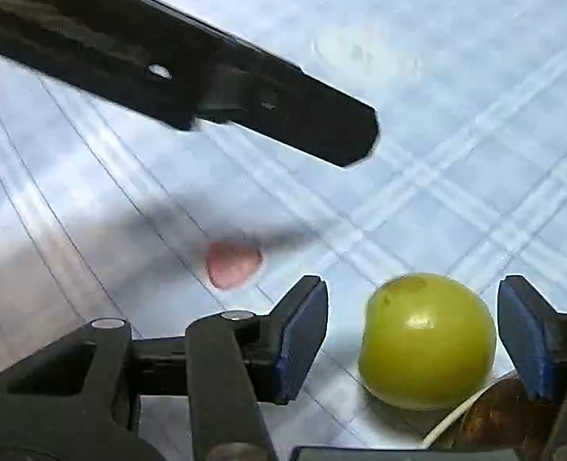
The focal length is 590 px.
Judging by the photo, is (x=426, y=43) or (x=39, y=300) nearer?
(x=39, y=300)

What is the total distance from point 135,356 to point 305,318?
36 millimetres

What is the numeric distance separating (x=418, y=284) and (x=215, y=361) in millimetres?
89

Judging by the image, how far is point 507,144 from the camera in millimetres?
269

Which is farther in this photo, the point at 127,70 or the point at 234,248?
the point at 234,248

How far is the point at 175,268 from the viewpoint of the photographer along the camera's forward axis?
0.803 feet

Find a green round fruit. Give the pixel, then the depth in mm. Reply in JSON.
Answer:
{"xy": [427, 341], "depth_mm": 152}

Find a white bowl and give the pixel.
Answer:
(449,422)

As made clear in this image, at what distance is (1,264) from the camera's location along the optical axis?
0.828 ft

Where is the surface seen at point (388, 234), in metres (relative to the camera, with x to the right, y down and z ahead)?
(0.043, 0.002, 0.245)

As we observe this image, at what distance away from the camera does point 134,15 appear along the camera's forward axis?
0.377 feet

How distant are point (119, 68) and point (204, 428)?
79 millimetres

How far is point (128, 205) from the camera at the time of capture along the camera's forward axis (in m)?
0.268

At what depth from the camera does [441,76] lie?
304mm

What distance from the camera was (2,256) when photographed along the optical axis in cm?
25.5

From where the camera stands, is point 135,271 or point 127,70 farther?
point 135,271

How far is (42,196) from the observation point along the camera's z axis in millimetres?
275

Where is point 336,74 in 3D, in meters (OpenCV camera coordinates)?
(0.028, -0.084, 0.312)

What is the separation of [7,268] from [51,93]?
120 mm
